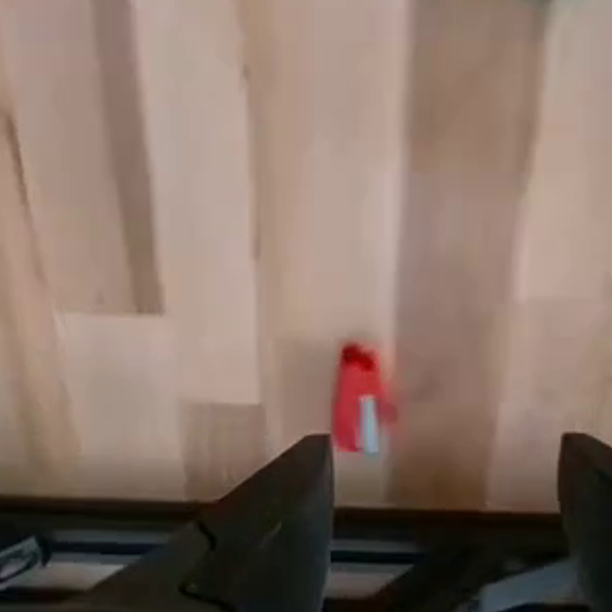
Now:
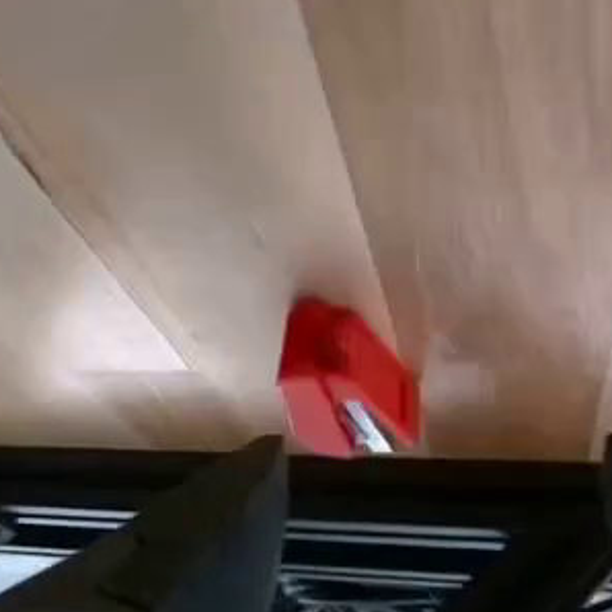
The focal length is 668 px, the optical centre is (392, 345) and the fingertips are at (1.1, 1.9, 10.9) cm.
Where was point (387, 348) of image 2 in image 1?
[385, 385]
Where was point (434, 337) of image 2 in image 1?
[411, 383]
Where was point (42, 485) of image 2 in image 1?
[87, 519]
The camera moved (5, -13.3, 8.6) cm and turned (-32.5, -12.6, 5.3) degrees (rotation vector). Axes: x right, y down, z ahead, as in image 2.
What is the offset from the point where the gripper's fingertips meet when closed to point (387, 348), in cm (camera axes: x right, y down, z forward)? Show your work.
Match in image 1: (385, 385)
Lens distortion: small
With the camera's turn undone = (385, 385) rotated by (32.5, 12.6, -5.3) degrees = (532, -39)
Shift in y = -39 - 348 = -387 px
Pixels from centre = -39 - 345 = -384 px
Depth = (focal length * move down - pixels from centre * move ahead) / shift = (668 * (-13.3) - (-384) * 8.6) / (-387) = (-8884.4 - (-3302.4)) / (-387) = -5582 / (-387) = 14.4 cm
Right of the camera = (x - centre x) * depth / focal length = (387 - 392) * 14.4 / 668 = -0.1 cm
Down from the camera = (y - centre y) * depth / focal length = (348 - 345) * 14.4 / 668 = 0.1 cm
From the fingertips = (right, down, depth) - fingertips = (-0.1, 0.1, 14.4) - (1.1, 1.9, 10.9) = (-1.2, -1.8, 3.5) cm
Between the fingers? no
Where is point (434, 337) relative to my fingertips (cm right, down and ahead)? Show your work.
Match in image 1: (411, 383)
Lens distortion: small
With the camera's turn undone = (411, 383) rotated by (32.5, 12.6, -5.3) degrees = (564, -47)
Shift in y = -47 - 337 = -384 px
Pixels from centre = -47 - 345 = -392 px
Depth = (focal length * move down - pixels from centre * move ahead) / shift = (668 * (-13.3) - (-392) * 8.6) / (-384) = (-8884.4 - (-3371.2)) / (-384) = -5513.2 / (-384) = 14.4 cm
Right of the camera = (x - centre x) * depth / focal length = (434 - 392) * 14.4 / 668 = 0.9 cm
Down from the camera = (y - centre y) * depth / focal length = (337 - 345) * 14.4 / 668 = -0.2 cm
From the fingertips = (right, down, depth) - fingertips = (0.9, -0.2, 14.4) - (1.1, 1.9, 10.9) = (-0.2, -2.1, 3.5) cm
Between the fingers? no
